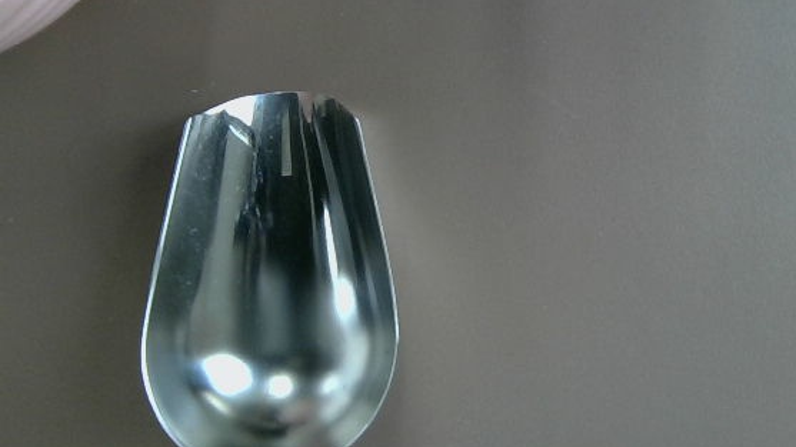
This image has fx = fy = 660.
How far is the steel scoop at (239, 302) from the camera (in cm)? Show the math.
True size ≈ 9.5 cm
Endpoints: (147, 302), (395, 302)
Size in the image = 395 - 147 = 248 px
Distance from the camera = focal length * true size / size in the image = 660 * 9.5 / 248 = 25.3 cm
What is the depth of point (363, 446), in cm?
29.3
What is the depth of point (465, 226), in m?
0.287
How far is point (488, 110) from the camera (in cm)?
28.3
